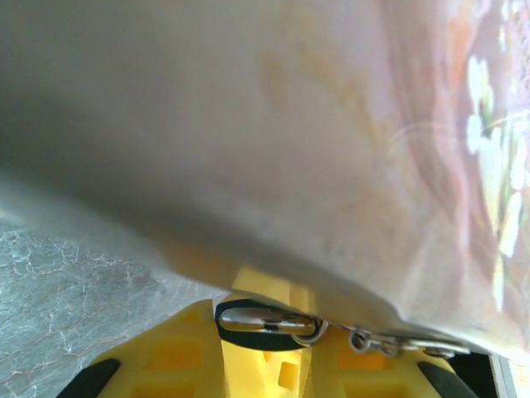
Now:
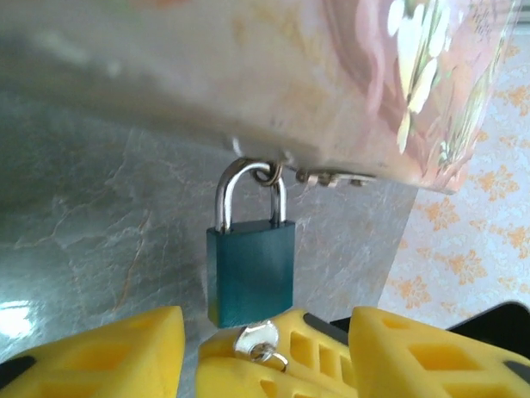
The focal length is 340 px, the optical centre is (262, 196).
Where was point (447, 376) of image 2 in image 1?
on the gripper
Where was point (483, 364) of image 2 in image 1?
on the gripper
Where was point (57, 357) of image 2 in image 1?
on the gripper
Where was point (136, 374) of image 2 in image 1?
on the gripper
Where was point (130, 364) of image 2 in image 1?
on the gripper
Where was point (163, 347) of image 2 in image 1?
on the gripper
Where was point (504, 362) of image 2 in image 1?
on the gripper
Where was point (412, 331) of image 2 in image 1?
on the gripper
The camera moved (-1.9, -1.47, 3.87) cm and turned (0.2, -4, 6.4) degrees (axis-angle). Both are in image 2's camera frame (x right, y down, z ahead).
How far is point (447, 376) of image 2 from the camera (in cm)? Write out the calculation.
In image 1: it moves with the camera, so can't triangulate
Depth by eye ≈ 5.8 cm
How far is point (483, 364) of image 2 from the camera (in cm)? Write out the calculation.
In image 1: it moves with the camera, so can't triangulate
Depth by eye ≈ 6.2 cm
